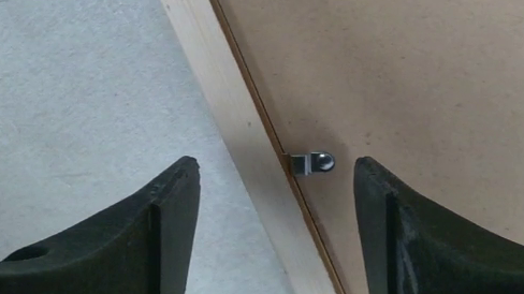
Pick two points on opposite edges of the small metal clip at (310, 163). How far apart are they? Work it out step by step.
Real size ≈ 1.5 cm
Edges: (291, 166), (334, 160)
Size in the image = sqrt((334 - 291)^2 + (166 - 160)^2) = 43 px
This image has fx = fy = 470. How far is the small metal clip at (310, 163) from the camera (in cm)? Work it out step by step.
Distance from the camera = focal length * real size / size in the image = 470 * 1.5 / 43 = 16.4 cm
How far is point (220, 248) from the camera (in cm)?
19.2
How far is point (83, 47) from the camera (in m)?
0.173
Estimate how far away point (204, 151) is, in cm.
18.0
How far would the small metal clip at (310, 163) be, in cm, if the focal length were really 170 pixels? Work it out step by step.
Distance from the camera = focal length * real size / size in the image = 170 * 1.5 / 43 = 5.9 cm
